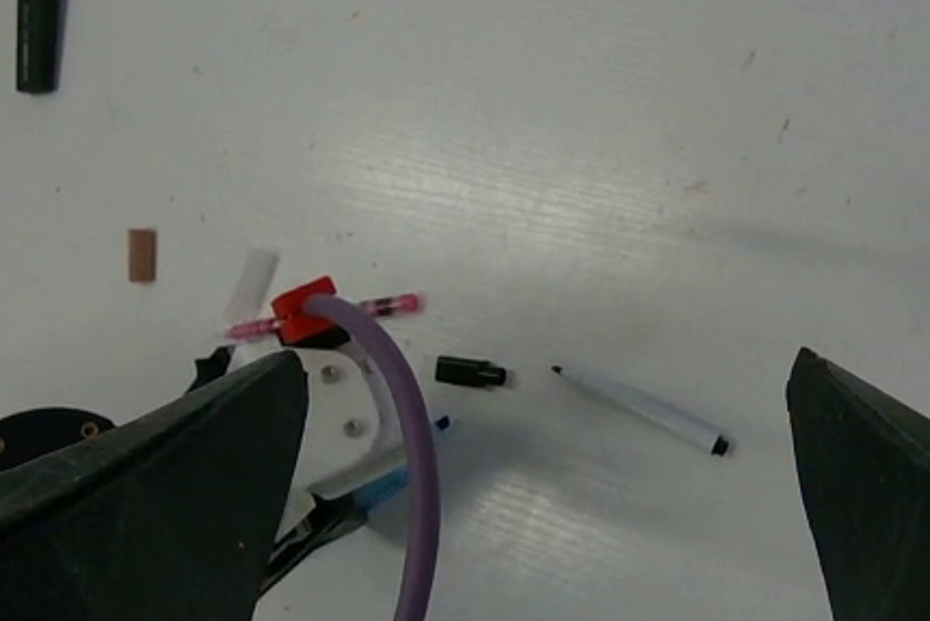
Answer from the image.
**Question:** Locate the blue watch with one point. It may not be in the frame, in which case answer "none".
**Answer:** none

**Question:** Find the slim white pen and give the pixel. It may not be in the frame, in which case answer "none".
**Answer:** column 641, row 407

